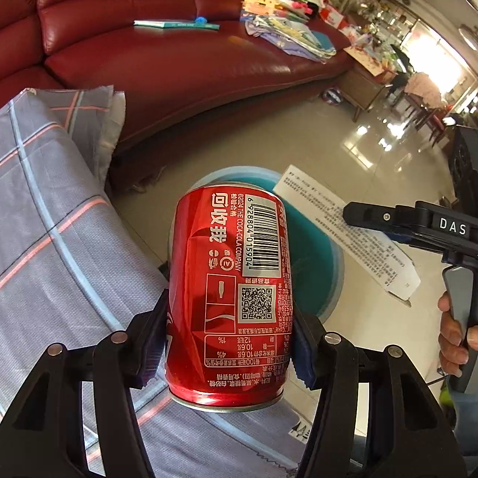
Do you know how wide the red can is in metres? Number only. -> 0.049
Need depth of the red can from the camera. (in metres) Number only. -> 0.077
